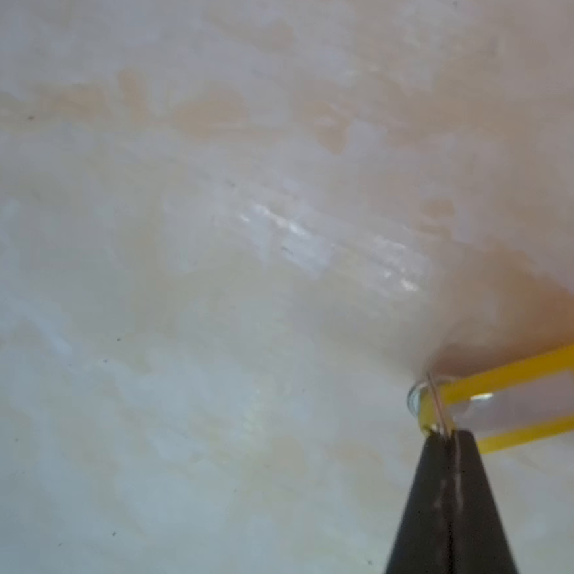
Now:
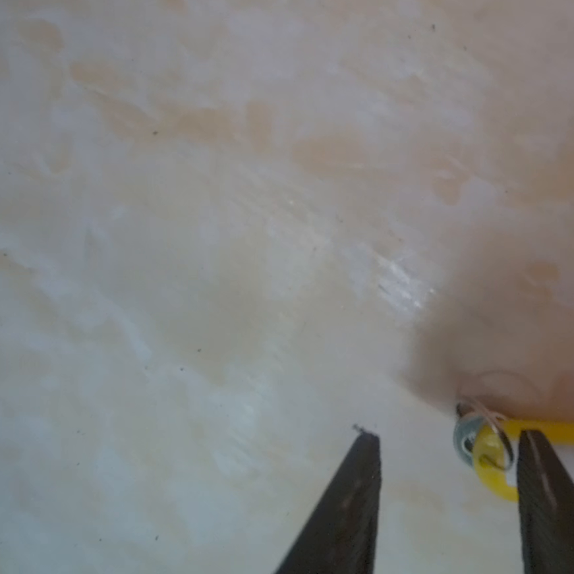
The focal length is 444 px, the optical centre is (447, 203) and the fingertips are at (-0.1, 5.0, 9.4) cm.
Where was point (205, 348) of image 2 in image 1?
[125, 336]
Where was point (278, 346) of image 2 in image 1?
[195, 324]
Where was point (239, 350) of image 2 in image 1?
[158, 334]
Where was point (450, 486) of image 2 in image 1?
[386, 440]
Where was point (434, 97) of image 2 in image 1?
[303, 40]
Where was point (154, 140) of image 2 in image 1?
[31, 125]
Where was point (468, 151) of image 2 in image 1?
[345, 93]
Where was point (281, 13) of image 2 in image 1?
out of view
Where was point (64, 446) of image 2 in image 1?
[5, 457]
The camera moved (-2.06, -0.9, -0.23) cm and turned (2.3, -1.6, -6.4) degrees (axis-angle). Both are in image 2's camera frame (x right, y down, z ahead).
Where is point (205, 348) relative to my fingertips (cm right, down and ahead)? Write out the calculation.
In image 1: (125, 336)
Lens distortion: small
Without the rotation = (125, 336) rotated by (-2.3, 1.6, 6.4) degrees = (127, 317)
Parallax in x = 127 - 205 = -78 px
Pixels from centre = 127 - 447 = -320 px
Depth = (focal length * move right - pixels from centre * move ahead) / parallax = (444 * (-2.06) - (-320) * (-0.23)) / (-78) = (-914.64 - 73.6) / (-78) = -988.24 / (-78) = 12.7 cm
Right of the camera ~ -6.9 cm
Down from the camera ~ 3.9 cm
Offset = (right, down, depth) - fingertips = (-6.9, 3.9, 12.7) - (-0.1, 5.0, 9.4) = (-6.8, -1.1, 3.3) cm
Is that point where the fingertips would close? no
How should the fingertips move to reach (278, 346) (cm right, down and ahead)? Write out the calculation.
In image 1: (195, 324)
Lens distortion: small
Without the rotation = (195, 324) rotated by (-2.3, 1.6, 6.4) degrees = (196, 313)
Parallax in x = 196 - 278 = -82 px
Pixels from centre = 196 - 447 = -251 px
Depth = (focal length * move right - pixels from centre * move ahead) / parallax = (444 * (-2.06) - (-251) * (-0.23)) / (-82) = (-914.64 - 57.73) / (-82) = -972.37 / (-82) = 11.9 cm
Right of the camera ~ -4.5 cm
Down from the camera ~ 3.6 cm
Offset = (right, down, depth) - fingertips = (-4.5, 3.6, 11.9) - (-0.1, 5.0, 9.4) = (-4.4, -1.4, 2.5) cm
Is that point where the fingertips would close? no
